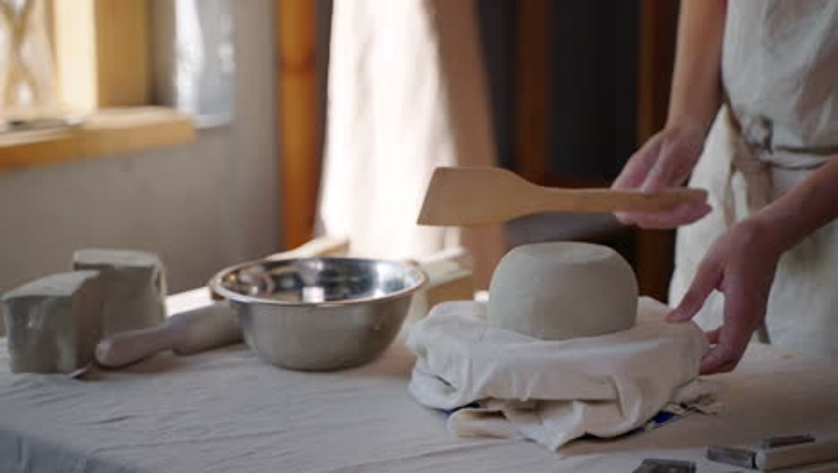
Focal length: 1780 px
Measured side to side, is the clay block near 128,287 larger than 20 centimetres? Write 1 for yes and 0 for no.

0

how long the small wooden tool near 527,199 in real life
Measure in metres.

0.298 metres

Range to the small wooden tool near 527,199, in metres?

1.909 metres

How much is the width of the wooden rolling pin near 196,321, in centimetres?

5.0 centimetres

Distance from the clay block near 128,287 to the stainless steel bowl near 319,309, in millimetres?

285 millimetres

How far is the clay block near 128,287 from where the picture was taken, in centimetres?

211.1 centimetres

